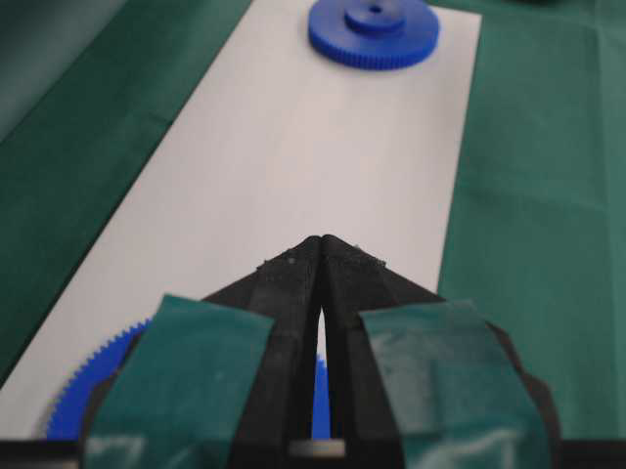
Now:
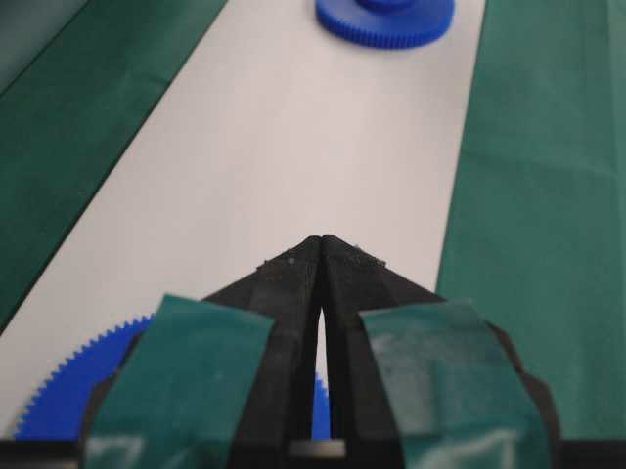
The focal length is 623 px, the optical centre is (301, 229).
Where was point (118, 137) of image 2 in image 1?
[121, 178]
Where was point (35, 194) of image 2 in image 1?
[41, 237]
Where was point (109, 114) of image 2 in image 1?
[112, 155]
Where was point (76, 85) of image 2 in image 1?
[80, 126]
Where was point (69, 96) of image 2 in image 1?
[74, 137]
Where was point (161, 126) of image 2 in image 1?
[163, 167]
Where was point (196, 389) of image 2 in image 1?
on the gripper
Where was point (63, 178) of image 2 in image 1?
[67, 220]
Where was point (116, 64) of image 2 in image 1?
[119, 105]
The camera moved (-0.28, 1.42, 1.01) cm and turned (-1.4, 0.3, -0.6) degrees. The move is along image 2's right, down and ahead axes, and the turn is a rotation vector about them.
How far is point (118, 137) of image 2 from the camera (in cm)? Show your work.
Same point in image 1: (121, 178)
Lens distortion: small
Without the rotation = (121, 178) rotated by (1.4, -0.3, 0.6) degrees = (118, 161)
Parallax in y = 161 - 137 = 24 px
Pixels from centre = 161 - 229 = -68 px
Depth = (focal length · move down - pixels from centre · move ahead) / parallax = (623 · 1.42 - (-68) · 1.01) / 24 = (884.66 - (-68.68)) / 24 = 953.34 / 24 = 39.7 cm
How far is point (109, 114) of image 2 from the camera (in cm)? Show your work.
Same point in image 1: (112, 155)
Lens distortion: small
Without the rotation = (112, 155) rotated by (1.4, -0.3, 0.6) degrees = (109, 137)
Parallax in y = 137 - 114 = 23 px
Pixels from centre = 137 - 229 = -92 px
Depth = (focal length · move down - pixels from centre · move ahead) / parallax = (623 · 1.42 - (-92) · 1.01) / 23 = (884.66 - (-92.92)) / 23 = 977.58 / 23 = 42.5 cm
